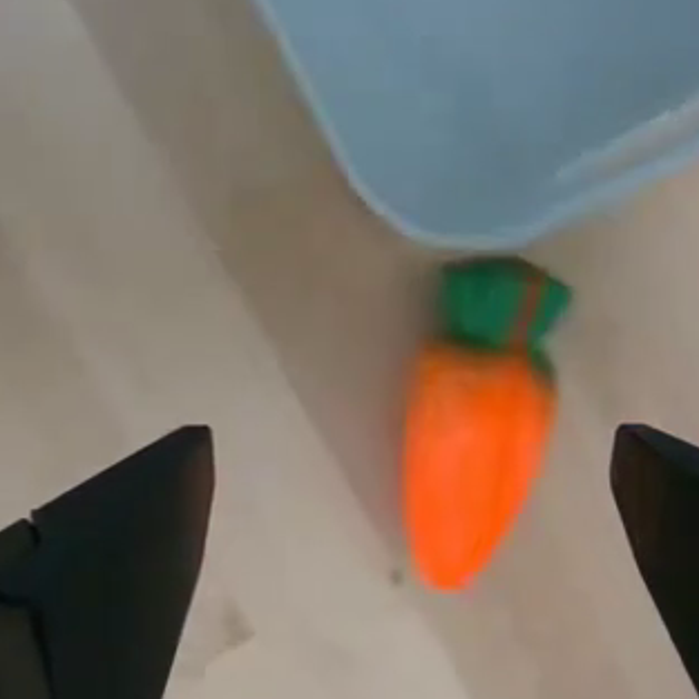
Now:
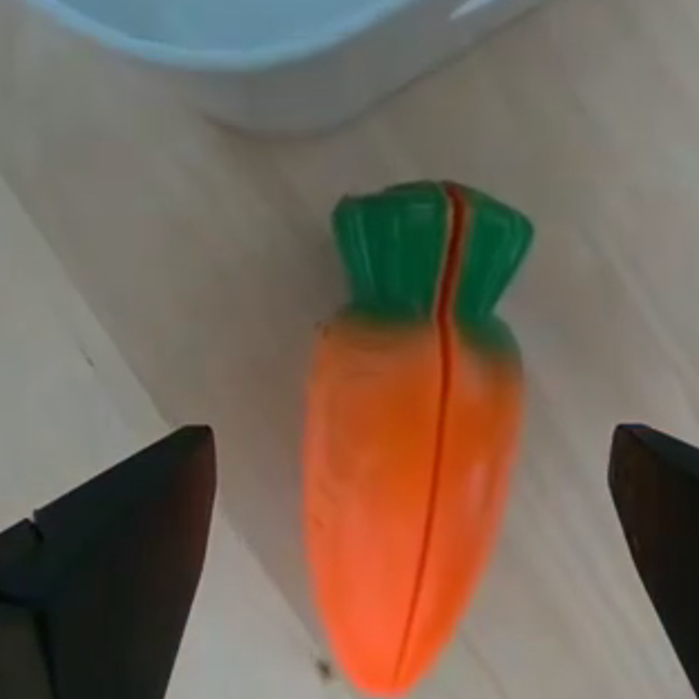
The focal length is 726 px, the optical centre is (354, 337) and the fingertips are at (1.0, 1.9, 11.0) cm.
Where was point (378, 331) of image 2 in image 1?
[471, 357]
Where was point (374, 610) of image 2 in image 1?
[451, 536]
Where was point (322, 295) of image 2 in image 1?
[416, 320]
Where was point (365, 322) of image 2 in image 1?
[460, 349]
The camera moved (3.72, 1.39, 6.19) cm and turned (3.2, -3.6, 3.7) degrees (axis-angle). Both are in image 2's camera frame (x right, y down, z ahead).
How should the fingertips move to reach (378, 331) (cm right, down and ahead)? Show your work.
Match in image 1: (471, 357)
Lens distortion: small
Corrected for the turn = (471, 357) rotated by (-3.2, 3.6, -3.7) degrees = (521, 389)
Parallax in x = 521 − 378 = 143 px
Pixels from centre = 521 − 354 = 167 px
Depth = (focal length × move right − pixels from centre × move ahead) / parallax = (726 × 3.72 − 167 × 6.19) / 143 = (2700.72 − 1033.73) / 143 = 1666.99 / 143 = 11.7 cm
Right of the camera = (x − centre x) × depth / focal length = (378 − 354) × 11.7 / 726 = 0.4 cm
Down from the camera = (y − centre y) × depth / focal length = (331 − 337) × 11.7 / 726 = -0.1 cm
Offset = (right, down, depth) − fingertips = (0.4, -0.1, 11.7) − (1.0, 1.9, 11.0) = (-0.6, -2.0, 0.7) cm
Between the fingers? maybe
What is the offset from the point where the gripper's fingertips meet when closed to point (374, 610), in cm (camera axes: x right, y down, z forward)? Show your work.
Match in image 1: (451, 536)
Lens distortion: small
Corrected for the turn = (451, 536) rotated by (-3.2, 3.6, -3.7) degrees = (514, 574)
Parallax in x = 514 − 374 = 140 px
Pixels from centre = 514 − 354 = 160 px
Depth = (focal length × move right − pixels from centre × move ahead) / parallax = (726 × 3.72 − 160 × 6.19) / 140 = (2700.72 − 990.4) / 140 = 1710.32 / 140 = 12.2 cm
Right of the camera = (x − centre x) × depth / focal length = (374 − 354) × 12.2 / 726 = 0.3 cm
Down from the camera = (y − centre y) × depth / focal length = (610 − 337) × 12.2 / 726 = 4.6 cm
Offset = (right, down, depth) − fingertips = (0.3, 4.6, 12.2) − (1.0, 1.9, 11.0) = (-0.7, 2.7, 1.2) cm
Between the fingers? no
